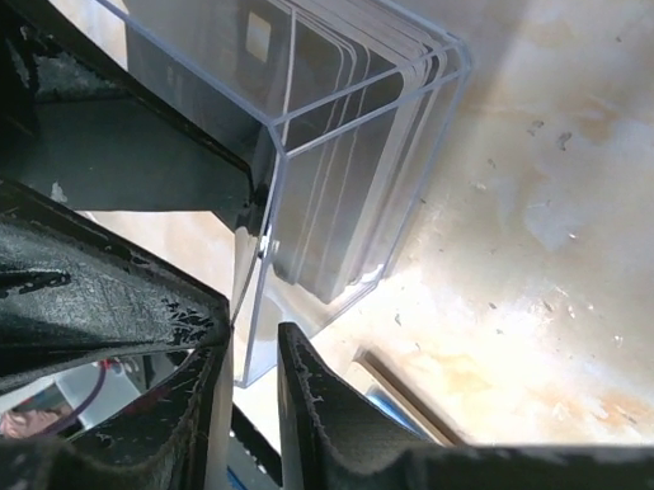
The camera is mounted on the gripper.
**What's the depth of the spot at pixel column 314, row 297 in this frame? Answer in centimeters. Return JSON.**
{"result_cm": 16.9}

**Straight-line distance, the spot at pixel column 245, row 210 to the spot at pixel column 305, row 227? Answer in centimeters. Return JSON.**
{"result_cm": 2.0}

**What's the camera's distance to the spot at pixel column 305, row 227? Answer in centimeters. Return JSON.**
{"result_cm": 13.9}

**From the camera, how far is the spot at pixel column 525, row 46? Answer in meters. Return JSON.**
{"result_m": 0.124}

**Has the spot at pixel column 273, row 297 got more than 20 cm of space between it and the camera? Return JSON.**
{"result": false}

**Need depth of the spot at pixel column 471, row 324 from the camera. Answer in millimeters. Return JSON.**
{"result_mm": 172}

